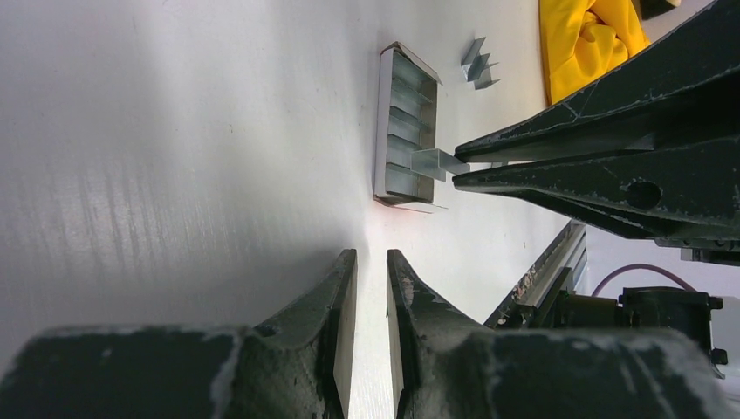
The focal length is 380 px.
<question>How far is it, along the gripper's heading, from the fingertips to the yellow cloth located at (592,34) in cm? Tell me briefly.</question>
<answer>Close to 31.9 centimeters.</answer>
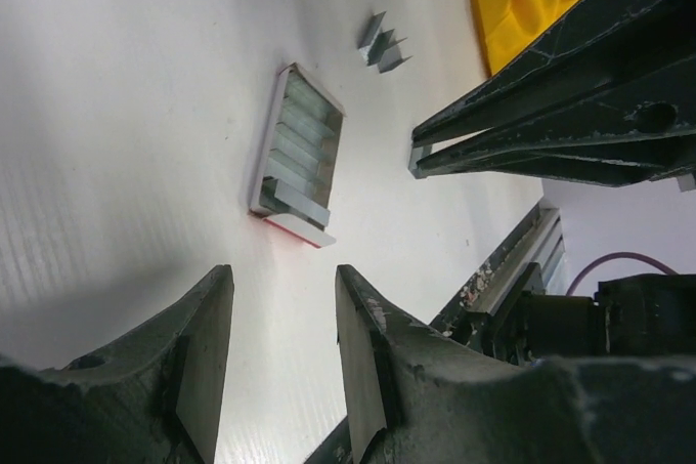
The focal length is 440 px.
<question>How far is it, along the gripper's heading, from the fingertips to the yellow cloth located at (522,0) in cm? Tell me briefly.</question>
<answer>Close to 31.3 centimeters.</answer>
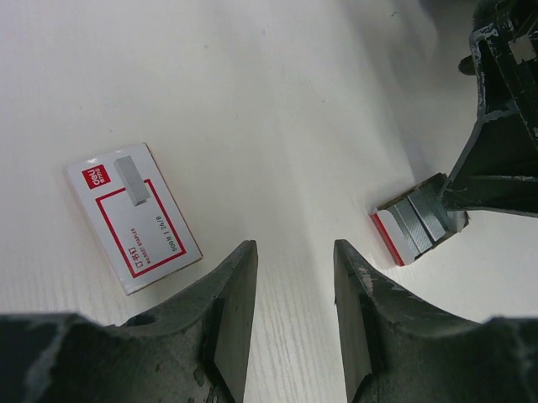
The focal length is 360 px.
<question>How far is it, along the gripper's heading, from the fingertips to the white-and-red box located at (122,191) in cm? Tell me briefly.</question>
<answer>Close to 3.7 centimeters.</answer>
